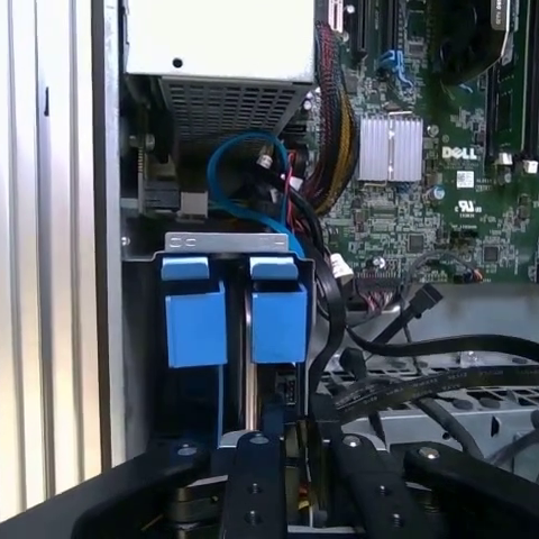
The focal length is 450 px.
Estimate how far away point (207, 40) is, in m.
0.142
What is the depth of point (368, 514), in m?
0.083
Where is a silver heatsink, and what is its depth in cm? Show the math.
Pixel: (392, 139)
Edges: (390, 181), (391, 115)
Size in pixels = √((391 − 390)² + (181 − 115)²) = 66 px
Real size ≈ 4.3 cm
Depth = focal length × real size / size in pixels = 450 × 4.3 / 66 = 29.3 cm
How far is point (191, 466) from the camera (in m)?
0.104
